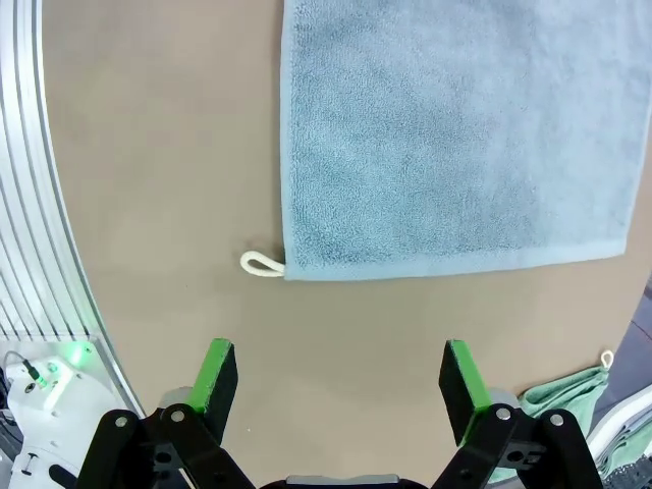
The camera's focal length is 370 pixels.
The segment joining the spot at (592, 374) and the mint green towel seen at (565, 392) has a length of 6 cm.
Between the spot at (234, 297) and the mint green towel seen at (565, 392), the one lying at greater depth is the mint green towel seen at (565, 392).
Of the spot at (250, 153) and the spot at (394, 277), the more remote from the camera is the spot at (394, 277).
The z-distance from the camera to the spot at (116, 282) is 25 cm.
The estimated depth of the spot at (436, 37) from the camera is 20 cm.
